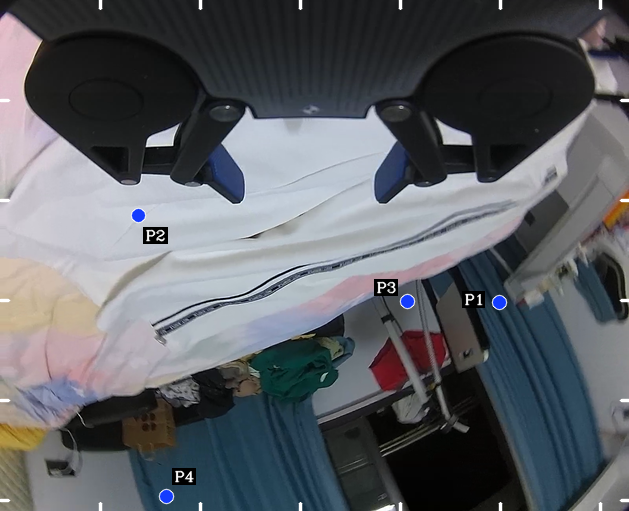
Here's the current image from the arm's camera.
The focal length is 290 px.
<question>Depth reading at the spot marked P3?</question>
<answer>I'd estimate 6.0 ft.</answer>
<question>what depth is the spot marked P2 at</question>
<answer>Estimated at 0.9 ft.</answer>
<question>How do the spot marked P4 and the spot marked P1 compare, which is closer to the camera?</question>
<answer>I'd say the spot marked P4.</answer>
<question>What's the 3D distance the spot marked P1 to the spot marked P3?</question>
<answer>Estimated: 2.3 ft.</answer>
